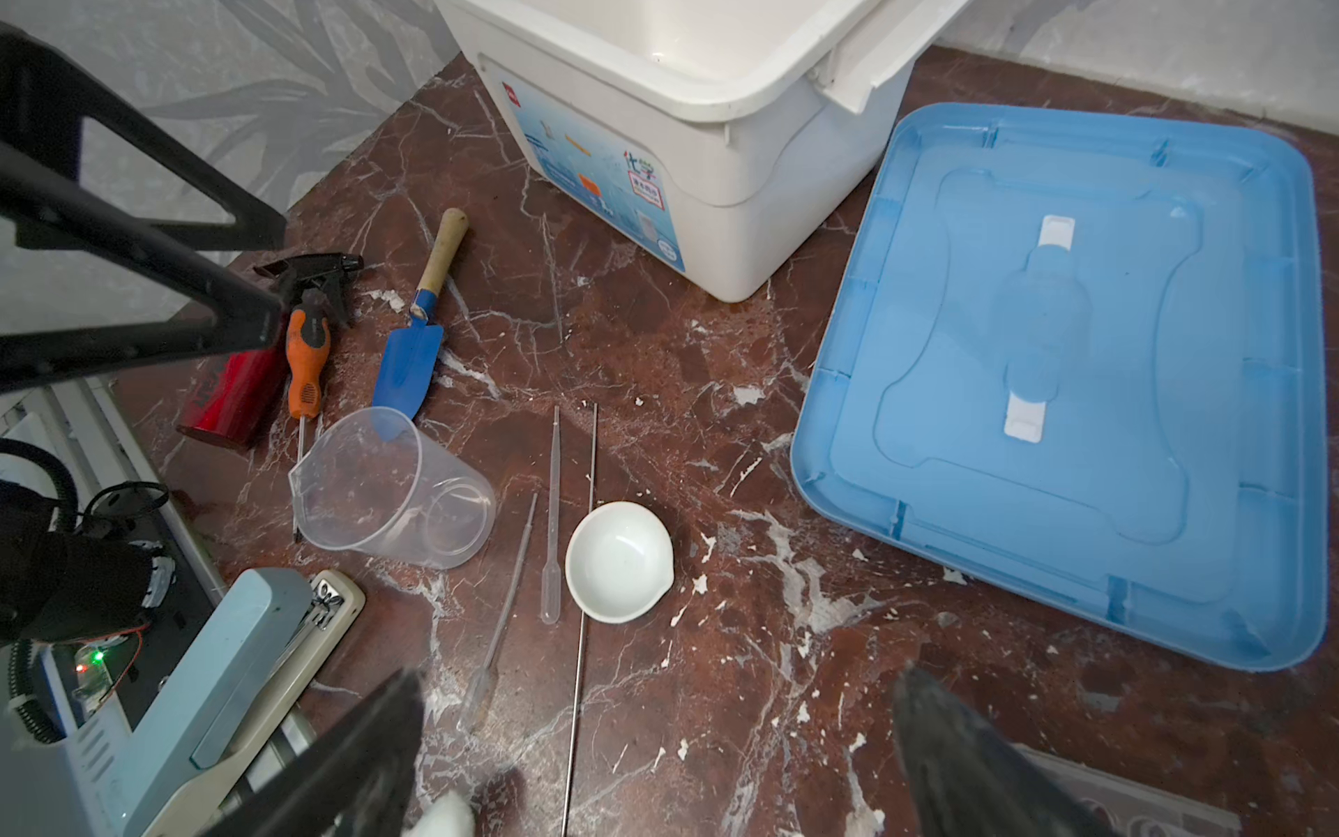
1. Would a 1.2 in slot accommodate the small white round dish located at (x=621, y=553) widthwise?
no
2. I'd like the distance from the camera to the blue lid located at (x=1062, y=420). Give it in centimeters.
28.0 cm.
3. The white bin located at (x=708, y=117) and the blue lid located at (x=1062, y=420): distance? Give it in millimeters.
Straight line: 263 mm.
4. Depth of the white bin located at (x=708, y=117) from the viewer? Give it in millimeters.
Its depth is about 198 mm.
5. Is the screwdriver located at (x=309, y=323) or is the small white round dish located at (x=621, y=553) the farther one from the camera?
The more distant is the screwdriver.
